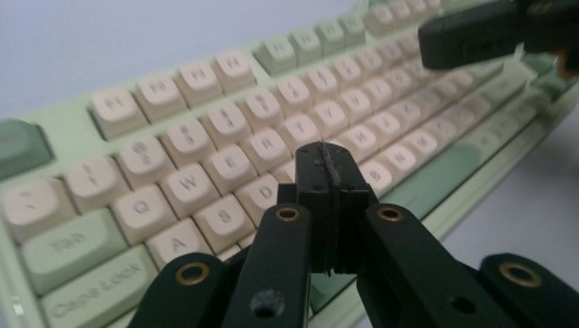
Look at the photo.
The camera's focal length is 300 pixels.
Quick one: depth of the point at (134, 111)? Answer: 4.8 inches.
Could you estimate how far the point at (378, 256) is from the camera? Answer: 2.5 inches.
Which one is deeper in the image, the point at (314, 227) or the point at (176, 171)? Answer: The point at (176, 171).
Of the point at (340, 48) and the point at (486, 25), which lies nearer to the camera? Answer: The point at (486, 25).
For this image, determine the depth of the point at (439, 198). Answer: 5.5 inches.
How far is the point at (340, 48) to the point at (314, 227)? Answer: 5.3 inches.
